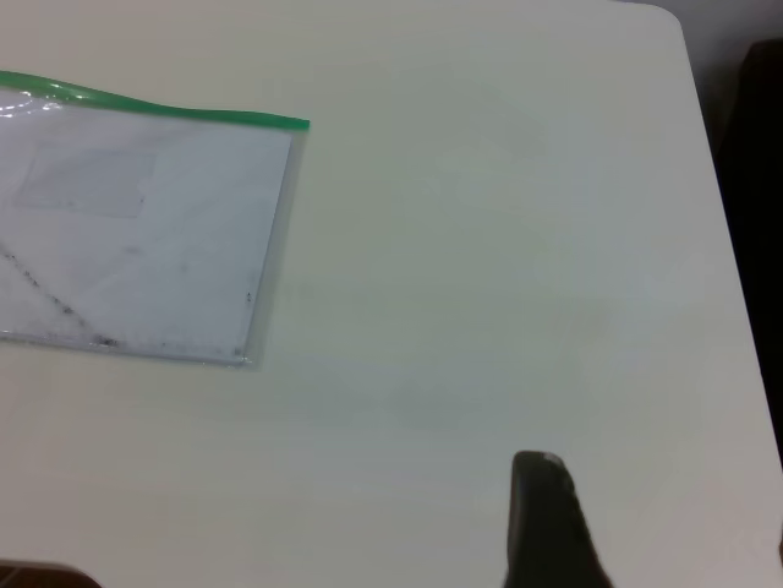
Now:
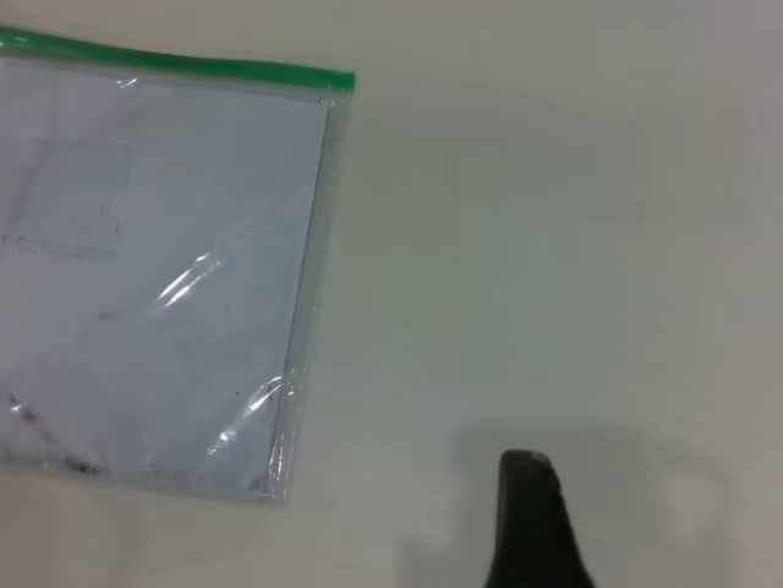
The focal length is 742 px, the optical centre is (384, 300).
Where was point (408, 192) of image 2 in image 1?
[344, 184]
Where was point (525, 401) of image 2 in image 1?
[427, 302]
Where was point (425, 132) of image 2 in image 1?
[355, 152]
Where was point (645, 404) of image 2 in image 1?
[507, 304]
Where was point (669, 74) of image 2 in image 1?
[509, 126]
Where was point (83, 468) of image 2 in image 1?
[107, 342]
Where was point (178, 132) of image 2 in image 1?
[187, 147]
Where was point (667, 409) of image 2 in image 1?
[522, 307]
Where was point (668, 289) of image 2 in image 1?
[518, 240]
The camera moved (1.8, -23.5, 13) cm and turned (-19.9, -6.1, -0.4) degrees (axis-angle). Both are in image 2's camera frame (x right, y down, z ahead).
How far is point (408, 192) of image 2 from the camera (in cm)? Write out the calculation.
Match in image 1: (344, 184)
Lens distortion: small
Without the rotation = (344, 184) rotated by (19.9, 6.1, 0.4) degrees = (426, -108)
Disparity in y = -108 - 192 = -300 px
Pixels from centre = -108 - 300 = -408 px
Depth = (focal length × move down - pixels from centre × move ahead) / disparity = (742 × (-23.5) - (-408) × 13) / (-300) = (-17437 - (-5304)) / (-300) = -12133 / (-300) = 40.4 cm
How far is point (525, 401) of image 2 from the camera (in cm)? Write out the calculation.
Match in image 1: (427, 302)
Lens distortion: small
Without the rotation = (427, 302) rotated by (19.9, 6.1, 0.4) degrees = (514, 32)
Disparity in y = 32 - 401 = -369 px
Pixels from centre = 32 - 300 = -268 px
Depth = (focal length × move down - pixels from centre × move ahead) / disparity = (742 × (-23.5) - (-268) × 13) / (-369) = (-17437 - (-3484)) / (-369) = -13953 / (-369) = 37.8 cm
